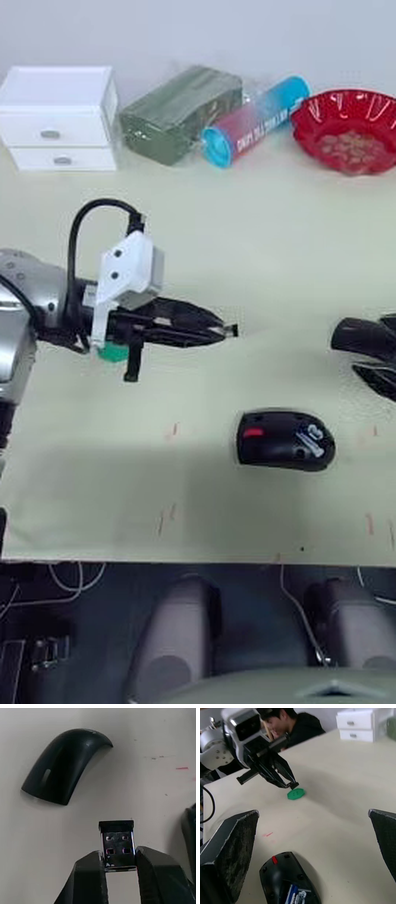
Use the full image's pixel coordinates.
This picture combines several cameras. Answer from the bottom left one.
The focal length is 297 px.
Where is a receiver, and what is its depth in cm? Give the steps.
Location: (117, 845)
Opposite edges: (116, 821), (118, 870)
Size in the image = √((118 - 116)² + (870 - 821)²) = 49 px
Actual size ≈ 1.9 cm
Depth = focal length · actual size / size in the image = 297 · 1.9 / 49 = 11.5 cm
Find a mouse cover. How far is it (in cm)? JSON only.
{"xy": [63, 765], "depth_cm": 28.6}
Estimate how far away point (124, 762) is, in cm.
30.8
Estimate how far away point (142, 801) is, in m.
0.269
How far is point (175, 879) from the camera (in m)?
0.074
